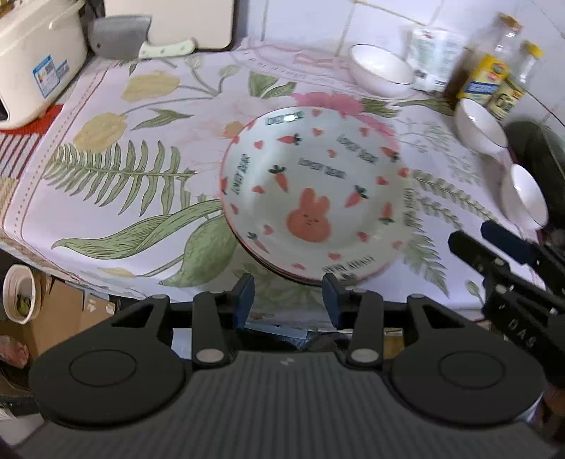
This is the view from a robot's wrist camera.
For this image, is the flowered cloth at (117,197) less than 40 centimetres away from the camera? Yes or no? Yes
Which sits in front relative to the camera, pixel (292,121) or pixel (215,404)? pixel (215,404)
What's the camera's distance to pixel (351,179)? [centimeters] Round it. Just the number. 29
